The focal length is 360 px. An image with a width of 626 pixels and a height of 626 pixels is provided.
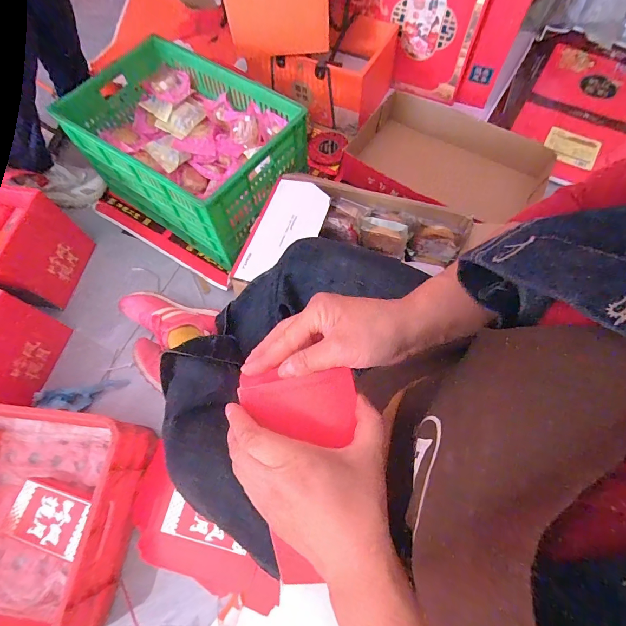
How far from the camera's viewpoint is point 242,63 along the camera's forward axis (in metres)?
1.068

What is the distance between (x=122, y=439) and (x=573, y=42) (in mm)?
1746

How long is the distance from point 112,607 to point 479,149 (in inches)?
54.65

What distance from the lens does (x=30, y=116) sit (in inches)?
33.20

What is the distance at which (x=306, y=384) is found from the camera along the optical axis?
28.1cm

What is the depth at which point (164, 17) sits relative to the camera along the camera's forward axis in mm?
1223

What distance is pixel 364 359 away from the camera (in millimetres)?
264

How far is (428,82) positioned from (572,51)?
557mm

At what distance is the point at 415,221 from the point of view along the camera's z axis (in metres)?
0.749

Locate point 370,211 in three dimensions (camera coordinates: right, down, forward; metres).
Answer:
(0.123, -0.218, 0.767)

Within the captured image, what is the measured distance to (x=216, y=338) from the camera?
24.15 inches

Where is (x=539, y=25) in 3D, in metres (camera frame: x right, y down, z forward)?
(0.762, -0.970, 1.203)

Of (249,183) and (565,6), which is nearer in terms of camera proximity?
(249,183)

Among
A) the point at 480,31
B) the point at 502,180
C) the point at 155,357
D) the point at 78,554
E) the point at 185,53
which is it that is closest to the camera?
the point at 78,554

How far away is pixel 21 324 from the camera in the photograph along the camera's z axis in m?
0.756

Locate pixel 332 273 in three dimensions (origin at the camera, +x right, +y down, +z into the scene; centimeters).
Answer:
(2.6, -5.3, 47.6)

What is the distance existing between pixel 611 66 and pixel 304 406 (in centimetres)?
159.0

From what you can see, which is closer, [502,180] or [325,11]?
[325,11]

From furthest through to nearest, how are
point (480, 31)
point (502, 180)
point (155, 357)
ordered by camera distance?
1. point (502, 180)
2. point (480, 31)
3. point (155, 357)

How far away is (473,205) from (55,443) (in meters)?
1.314

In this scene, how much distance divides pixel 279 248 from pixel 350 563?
0.561 metres

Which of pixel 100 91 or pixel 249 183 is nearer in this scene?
pixel 249 183

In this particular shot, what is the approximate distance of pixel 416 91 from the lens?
113.8cm
